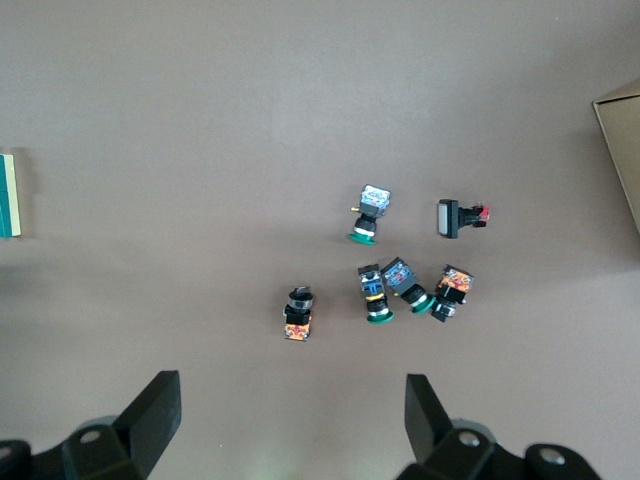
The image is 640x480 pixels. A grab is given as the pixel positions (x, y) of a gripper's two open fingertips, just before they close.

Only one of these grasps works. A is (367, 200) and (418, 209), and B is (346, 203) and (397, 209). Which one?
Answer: B

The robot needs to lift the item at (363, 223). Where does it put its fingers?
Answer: [[350, 209], [387, 219]]

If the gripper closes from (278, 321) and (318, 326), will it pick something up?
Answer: Yes

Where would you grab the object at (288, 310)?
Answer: [[279, 309], [317, 313]]

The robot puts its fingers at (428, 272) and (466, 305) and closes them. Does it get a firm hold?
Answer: Yes

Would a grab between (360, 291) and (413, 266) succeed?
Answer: Yes

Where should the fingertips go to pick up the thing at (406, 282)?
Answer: [[392, 302], [430, 278]]

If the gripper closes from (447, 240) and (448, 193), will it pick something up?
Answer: Yes

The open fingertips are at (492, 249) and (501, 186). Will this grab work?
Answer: No

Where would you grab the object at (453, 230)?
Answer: [[446, 244], [473, 197]]

